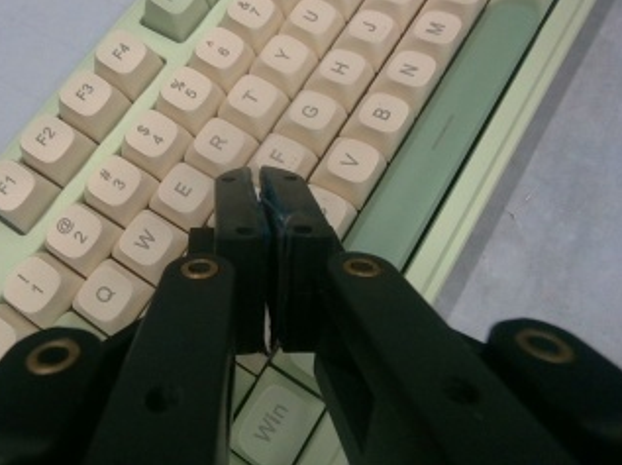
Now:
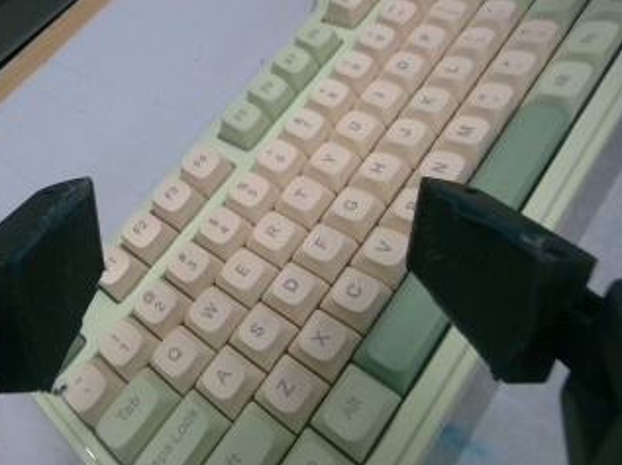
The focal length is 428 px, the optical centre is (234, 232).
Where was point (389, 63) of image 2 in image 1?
out of view
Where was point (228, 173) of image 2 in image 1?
[157, 70]
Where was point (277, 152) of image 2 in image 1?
[219, 43]
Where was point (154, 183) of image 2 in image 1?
[57, 82]
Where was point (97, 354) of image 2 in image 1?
[0, 299]
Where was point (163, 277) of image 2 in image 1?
[82, 200]
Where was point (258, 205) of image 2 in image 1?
[199, 109]
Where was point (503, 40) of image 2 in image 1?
out of view
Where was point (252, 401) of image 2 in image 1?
hidden
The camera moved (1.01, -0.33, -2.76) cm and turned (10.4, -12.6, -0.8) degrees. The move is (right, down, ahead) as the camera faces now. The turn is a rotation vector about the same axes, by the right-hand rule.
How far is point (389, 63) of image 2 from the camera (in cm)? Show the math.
Match in image 1: out of view, so can't triangulate
Depth by eye ≈ 18.4 cm
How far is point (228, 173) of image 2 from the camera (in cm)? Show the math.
Match in image 1: (157, 70)
Lens distortion: small
Without the rotation = (157, 70) rotated by (-10.4, 12.6, 0.8) degrees = (255, 155)
Shift in x = 255 − 228 = 27 px
Pixels from centre = 255 − 234 = 21 px
Depth = (focal length × move right − pixels from centre × move ahead) ÷ shift = (428 × 1.01 − 21 × (-2.76)) ÷ 27 = (432.28 − (-57.96)) ÷ 27 = 490.24 ÷ 27 = 18.2 cm
